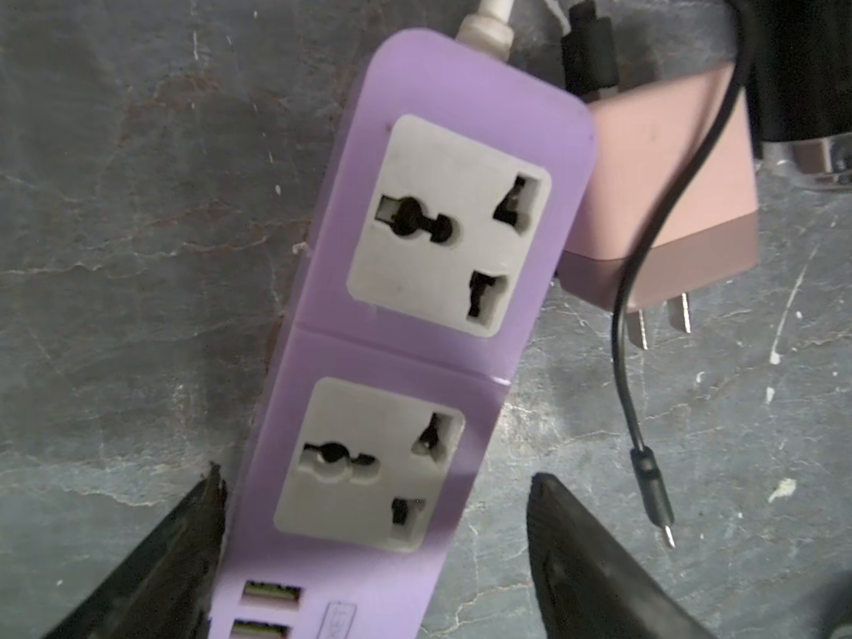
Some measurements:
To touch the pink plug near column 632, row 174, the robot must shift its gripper 6cm to the right, 6cm up and 3cm forward.
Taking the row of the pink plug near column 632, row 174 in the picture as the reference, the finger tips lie below it.
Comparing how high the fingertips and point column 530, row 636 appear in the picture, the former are higher.
